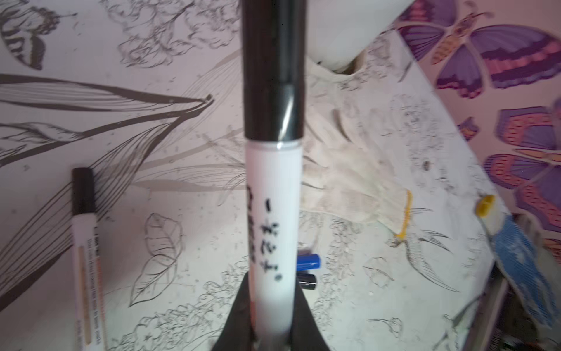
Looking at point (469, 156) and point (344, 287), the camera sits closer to point (344, 287).
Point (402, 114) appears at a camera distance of 14 inches.
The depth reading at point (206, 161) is 8 inches.
